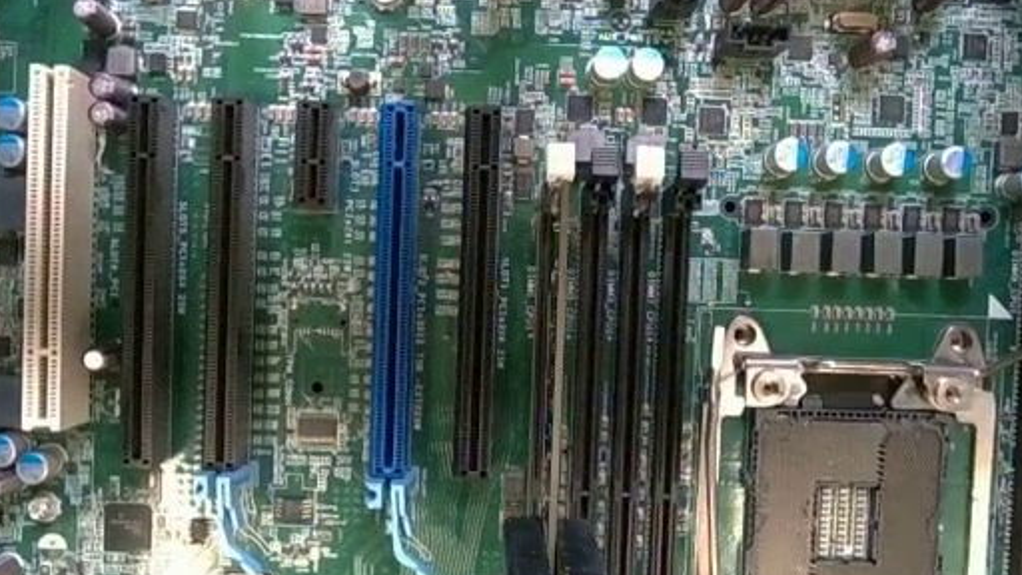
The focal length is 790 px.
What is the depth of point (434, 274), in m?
0.197
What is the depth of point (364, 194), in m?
0.197
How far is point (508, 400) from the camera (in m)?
0.198
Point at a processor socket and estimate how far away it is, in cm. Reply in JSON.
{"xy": [841, 510], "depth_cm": 20.0}
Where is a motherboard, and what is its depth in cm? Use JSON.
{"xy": [326, 374], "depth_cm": 19.8}
